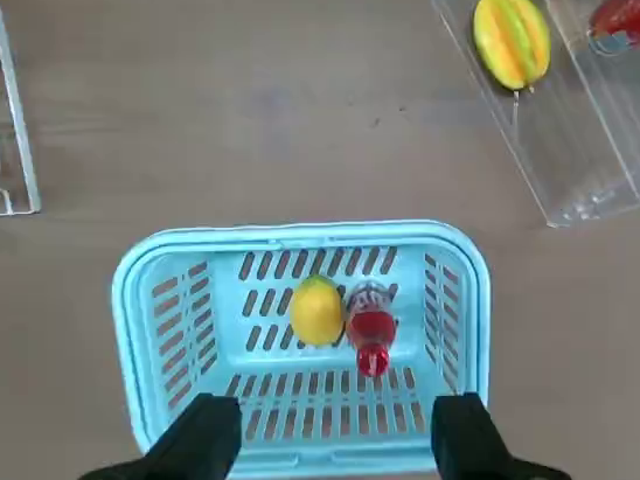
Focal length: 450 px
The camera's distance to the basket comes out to 53.1 cm.
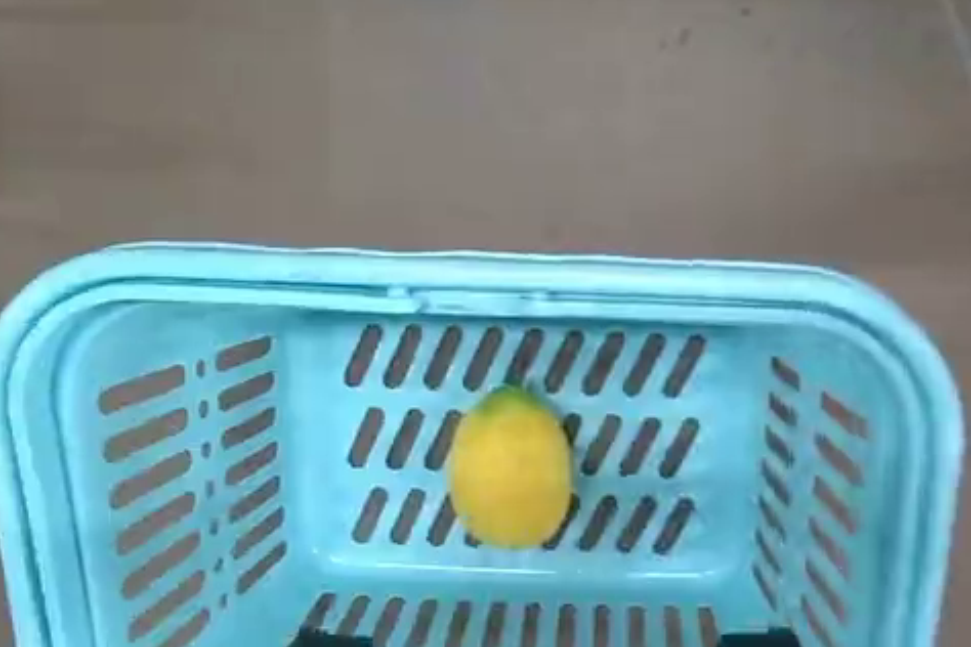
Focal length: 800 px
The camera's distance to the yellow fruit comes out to 39.1 cm.
